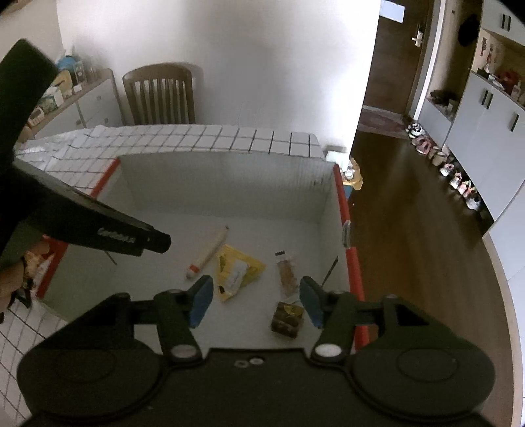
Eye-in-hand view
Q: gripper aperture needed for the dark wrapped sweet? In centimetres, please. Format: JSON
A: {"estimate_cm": 3.0}
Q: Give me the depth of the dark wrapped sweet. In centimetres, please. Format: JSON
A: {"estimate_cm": 23.3}
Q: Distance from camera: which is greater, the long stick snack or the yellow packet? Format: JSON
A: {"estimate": "long stick snack"}
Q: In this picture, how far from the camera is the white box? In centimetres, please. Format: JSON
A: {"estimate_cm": 28.7}
